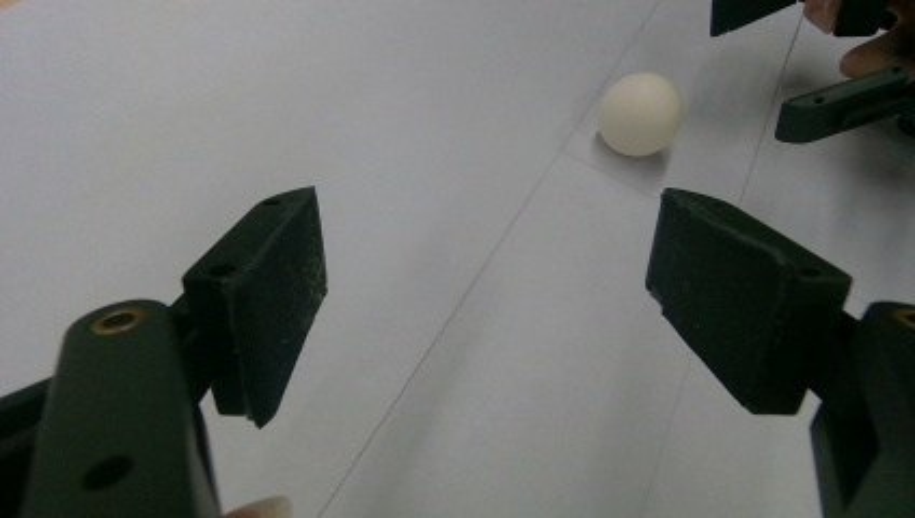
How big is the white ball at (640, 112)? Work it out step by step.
Physical span ≈ 3.7 cm
Opposite edges: (640, 74), (640, 154)
Apparent span = 154 − 74 = 80 px
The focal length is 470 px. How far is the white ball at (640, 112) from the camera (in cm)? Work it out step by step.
Distance = focal length × physical span ÷ apparent span = 470 × 3.7 ÷ 80 = 21.7 cm
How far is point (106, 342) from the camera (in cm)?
6.7
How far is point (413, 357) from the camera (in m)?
0.177
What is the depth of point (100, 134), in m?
0.217
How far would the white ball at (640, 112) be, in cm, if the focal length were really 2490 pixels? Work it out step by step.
Distance = focal length × physical span ÷ apparent span = 2490 × 3.7 ÷ 80 = 115.2 cm
